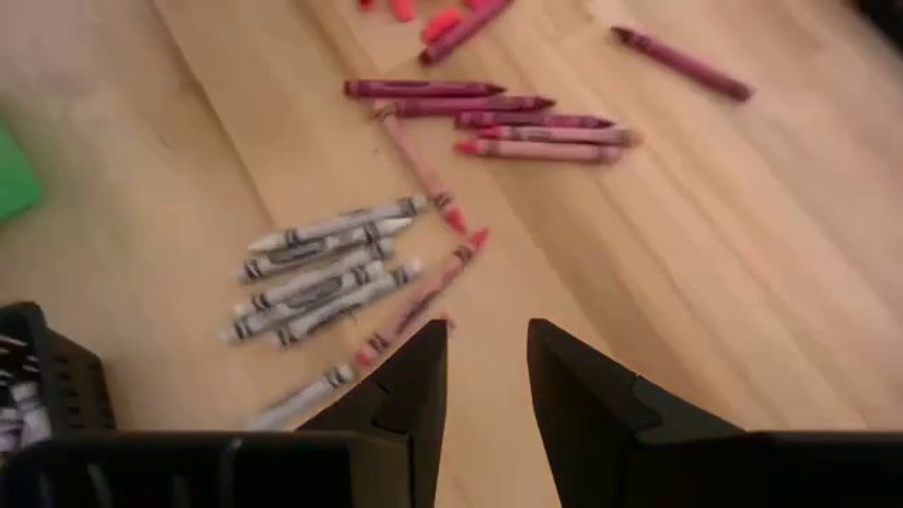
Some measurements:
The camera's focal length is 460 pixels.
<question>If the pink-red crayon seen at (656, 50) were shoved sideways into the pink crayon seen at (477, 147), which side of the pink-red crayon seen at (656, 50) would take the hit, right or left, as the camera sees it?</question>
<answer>Left</answer>
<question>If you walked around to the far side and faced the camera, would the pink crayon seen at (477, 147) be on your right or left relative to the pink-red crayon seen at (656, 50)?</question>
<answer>Right</answer>
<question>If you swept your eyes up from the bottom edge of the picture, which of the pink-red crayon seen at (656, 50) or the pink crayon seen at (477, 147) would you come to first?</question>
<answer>The pink crayon</answer>
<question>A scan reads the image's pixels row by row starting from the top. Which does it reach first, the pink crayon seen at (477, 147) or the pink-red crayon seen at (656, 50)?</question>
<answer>The pink-red crayon</answer>
